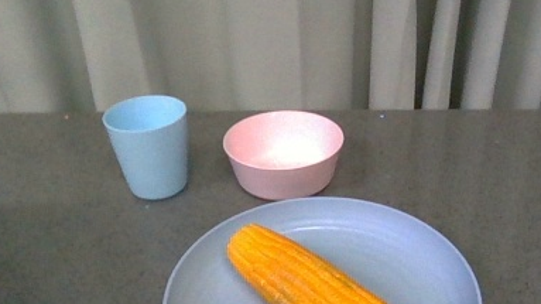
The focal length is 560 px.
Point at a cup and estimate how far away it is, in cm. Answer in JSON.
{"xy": [160, 174], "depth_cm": 52.9}
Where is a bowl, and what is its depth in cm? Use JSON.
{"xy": [283, 150], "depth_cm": 60.5}
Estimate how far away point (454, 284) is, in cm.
41.2
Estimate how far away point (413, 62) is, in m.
0.680
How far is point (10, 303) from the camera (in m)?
0.428
